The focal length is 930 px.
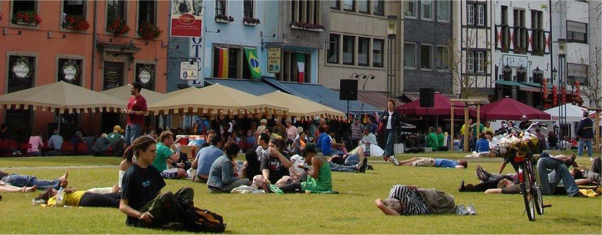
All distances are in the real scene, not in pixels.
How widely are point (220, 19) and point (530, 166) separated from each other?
34661mm

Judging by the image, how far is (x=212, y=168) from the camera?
17109 millimetres

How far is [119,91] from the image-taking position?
125 feet

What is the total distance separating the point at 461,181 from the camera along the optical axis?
61.4 feet

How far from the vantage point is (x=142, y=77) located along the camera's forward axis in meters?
43.0

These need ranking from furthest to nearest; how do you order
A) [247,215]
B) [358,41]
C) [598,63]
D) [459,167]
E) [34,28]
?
[598,63] > [358,41] > [34,28] > [459,167] > [247,215]

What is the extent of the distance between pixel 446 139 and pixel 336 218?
34.9 meters

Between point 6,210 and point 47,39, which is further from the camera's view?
point 47,39

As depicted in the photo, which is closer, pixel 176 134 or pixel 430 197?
pixel 430 197

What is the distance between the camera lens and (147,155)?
35.1ft

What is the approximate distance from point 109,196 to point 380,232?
14.5 ft

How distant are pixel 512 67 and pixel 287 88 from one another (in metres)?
23.1

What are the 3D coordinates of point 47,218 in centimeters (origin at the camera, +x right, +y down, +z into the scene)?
(-326, 130, 1201)

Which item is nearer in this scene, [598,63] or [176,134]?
[176,134]

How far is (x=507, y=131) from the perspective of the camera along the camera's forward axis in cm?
1359

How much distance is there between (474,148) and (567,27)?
31459 mm

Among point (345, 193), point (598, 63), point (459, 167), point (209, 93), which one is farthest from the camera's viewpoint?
point (598, 63)

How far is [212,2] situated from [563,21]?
3403cm

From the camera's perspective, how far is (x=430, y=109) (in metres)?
48.8

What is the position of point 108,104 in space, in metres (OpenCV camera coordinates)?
(-7.06, -0.46, 34.16)

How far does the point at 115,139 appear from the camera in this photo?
3109 cm

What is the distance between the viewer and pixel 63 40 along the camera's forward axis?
40.0 meters

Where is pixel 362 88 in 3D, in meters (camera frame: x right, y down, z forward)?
(3.59, -1.70, 54.78)
